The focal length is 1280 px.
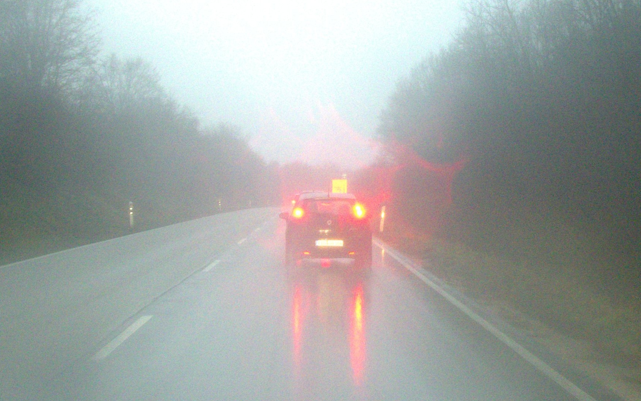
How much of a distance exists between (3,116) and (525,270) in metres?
23.8

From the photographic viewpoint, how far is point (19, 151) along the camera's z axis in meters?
46.6

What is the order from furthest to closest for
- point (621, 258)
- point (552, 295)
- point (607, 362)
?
point (621, 258) > point (552, 295) > point (607, 362)

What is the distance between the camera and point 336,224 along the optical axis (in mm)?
23493

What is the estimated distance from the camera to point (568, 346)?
1293cm

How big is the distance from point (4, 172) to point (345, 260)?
23878mm

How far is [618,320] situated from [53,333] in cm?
620

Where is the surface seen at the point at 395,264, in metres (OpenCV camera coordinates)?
(1.38, 1.18, 23.46)

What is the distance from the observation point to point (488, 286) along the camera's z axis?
20097 mm

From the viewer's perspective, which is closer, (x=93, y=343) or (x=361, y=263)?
(x=93, y=343)

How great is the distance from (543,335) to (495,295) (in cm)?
560

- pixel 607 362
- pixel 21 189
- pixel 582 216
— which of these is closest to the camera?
pixel 607 362

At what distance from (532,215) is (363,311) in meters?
11.6

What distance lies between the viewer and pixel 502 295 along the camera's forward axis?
17.8 meters

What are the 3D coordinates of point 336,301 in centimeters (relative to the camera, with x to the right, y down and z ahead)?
(30, 184, 2347)

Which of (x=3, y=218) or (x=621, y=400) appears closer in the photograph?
(x=621, y=400)

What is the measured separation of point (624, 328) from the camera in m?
14.1

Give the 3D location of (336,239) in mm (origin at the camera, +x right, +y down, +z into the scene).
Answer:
(302, 719, 23429)

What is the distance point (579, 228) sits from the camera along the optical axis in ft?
107

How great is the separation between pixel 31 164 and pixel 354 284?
93.0 ft

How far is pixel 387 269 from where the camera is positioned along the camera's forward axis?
2342cm

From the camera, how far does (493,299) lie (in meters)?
17.9

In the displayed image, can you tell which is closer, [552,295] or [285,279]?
[552,295]
